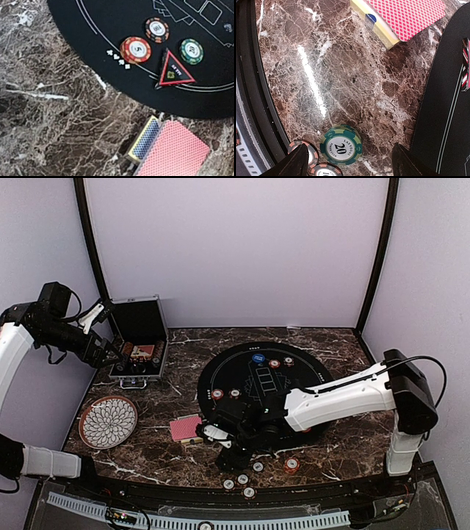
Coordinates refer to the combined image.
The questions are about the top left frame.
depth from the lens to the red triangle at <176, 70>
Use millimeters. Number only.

448

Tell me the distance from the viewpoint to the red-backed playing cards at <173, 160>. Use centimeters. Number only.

36.2

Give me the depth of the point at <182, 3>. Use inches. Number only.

19.9

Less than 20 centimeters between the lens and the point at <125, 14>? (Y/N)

N

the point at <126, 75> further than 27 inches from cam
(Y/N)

N

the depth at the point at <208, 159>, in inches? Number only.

16.4

